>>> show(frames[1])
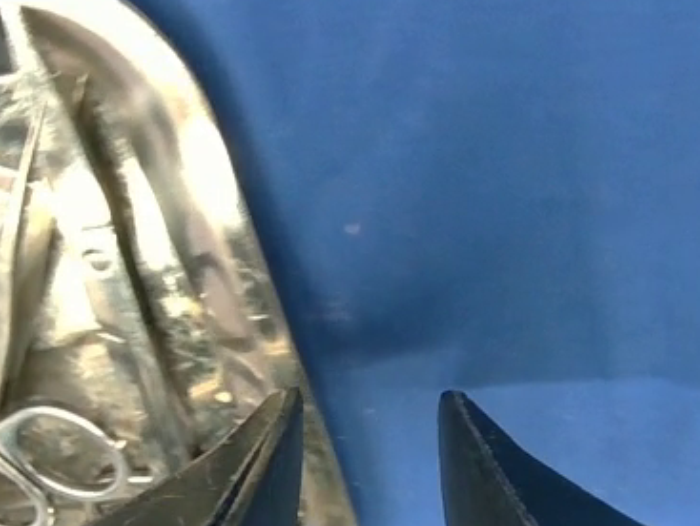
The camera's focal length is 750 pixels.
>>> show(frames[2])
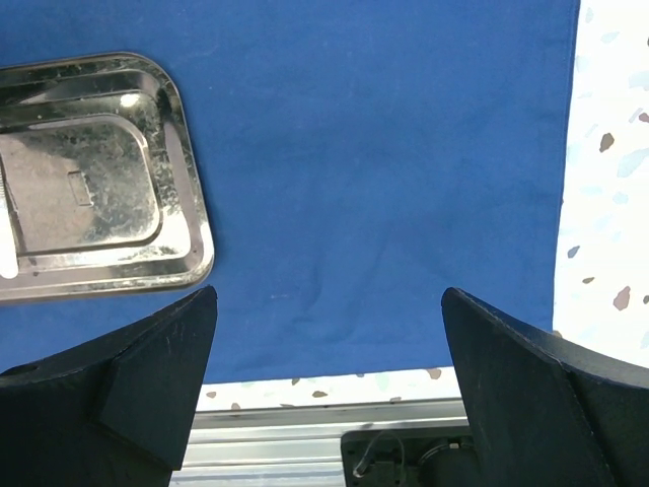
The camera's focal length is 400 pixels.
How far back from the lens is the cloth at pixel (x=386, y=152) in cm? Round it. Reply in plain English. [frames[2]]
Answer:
The depth is 27 cm.
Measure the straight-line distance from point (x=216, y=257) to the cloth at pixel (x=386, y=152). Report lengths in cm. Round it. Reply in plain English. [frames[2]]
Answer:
It's about 15 cm.
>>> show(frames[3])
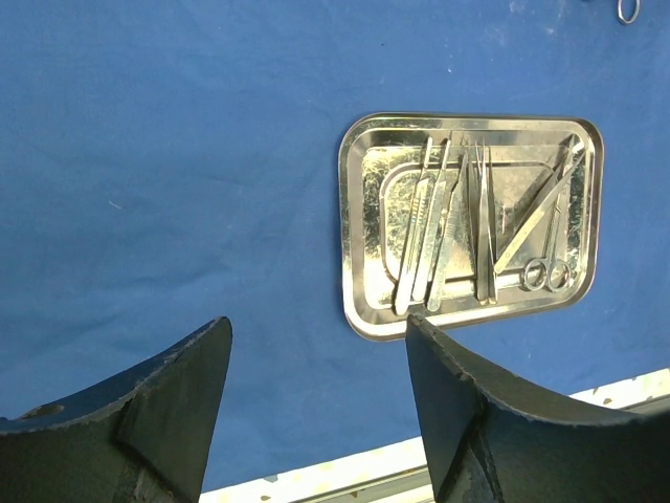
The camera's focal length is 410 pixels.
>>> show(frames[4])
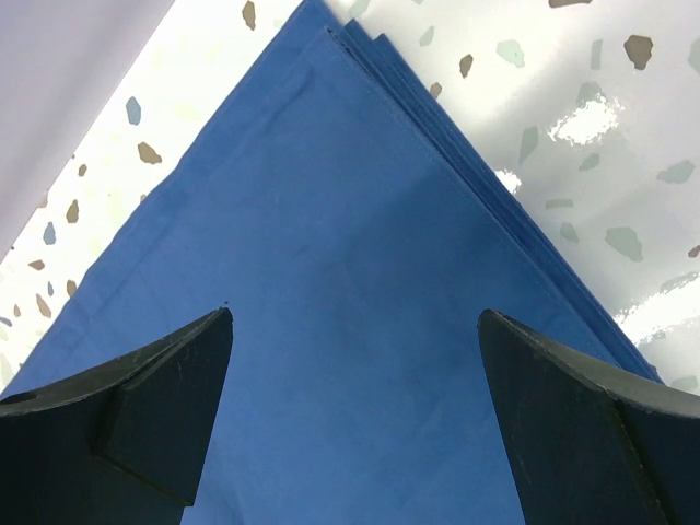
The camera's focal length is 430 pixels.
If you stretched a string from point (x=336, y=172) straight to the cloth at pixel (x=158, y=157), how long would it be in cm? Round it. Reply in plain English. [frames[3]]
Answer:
Looks like 12 cm.
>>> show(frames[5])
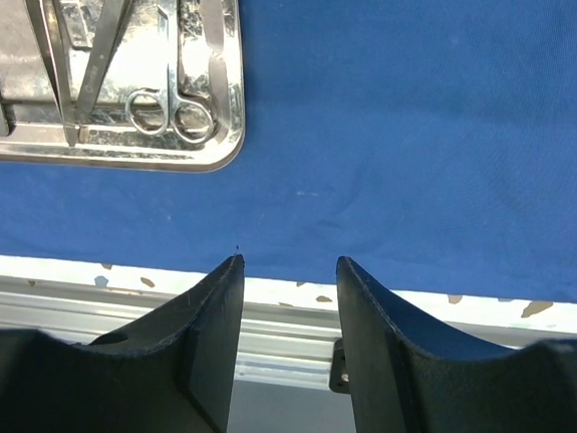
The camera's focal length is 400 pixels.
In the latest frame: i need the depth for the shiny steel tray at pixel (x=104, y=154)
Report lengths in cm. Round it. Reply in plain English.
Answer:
Close to 26 cm.
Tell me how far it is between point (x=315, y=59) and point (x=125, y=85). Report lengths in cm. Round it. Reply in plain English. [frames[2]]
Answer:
Best guess: 13 cm.
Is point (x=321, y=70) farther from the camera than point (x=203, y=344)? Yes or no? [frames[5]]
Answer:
Yes
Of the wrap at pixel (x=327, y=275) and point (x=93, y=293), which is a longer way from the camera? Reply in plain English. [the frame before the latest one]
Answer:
Point (x=93, y=293) is more distant.
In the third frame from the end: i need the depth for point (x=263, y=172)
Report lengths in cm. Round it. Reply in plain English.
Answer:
Roughly 27 cm from the viewpoint.
